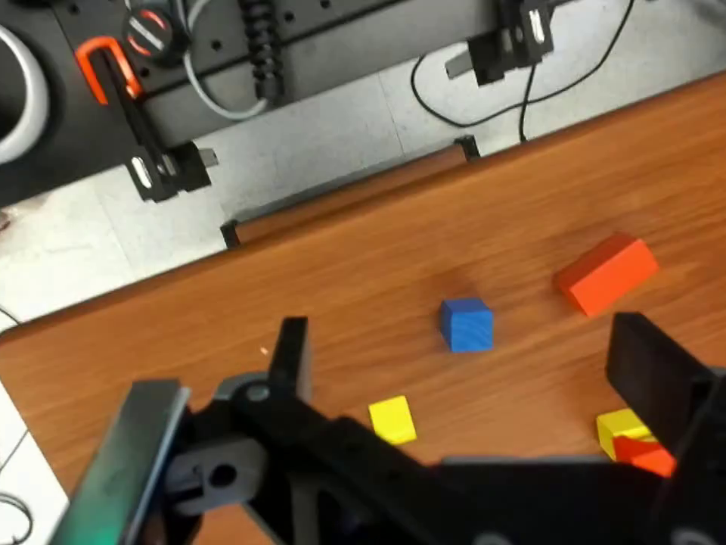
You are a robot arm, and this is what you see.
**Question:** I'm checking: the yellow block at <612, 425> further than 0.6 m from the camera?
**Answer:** No

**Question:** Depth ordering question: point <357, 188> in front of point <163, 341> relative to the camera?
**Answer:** No

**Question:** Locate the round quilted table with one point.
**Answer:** Not in the image

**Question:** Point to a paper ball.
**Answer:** No paper ball in view

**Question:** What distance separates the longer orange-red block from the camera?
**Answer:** 0.398 m

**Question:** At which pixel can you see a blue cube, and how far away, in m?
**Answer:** <468, 328>, 0.399 m

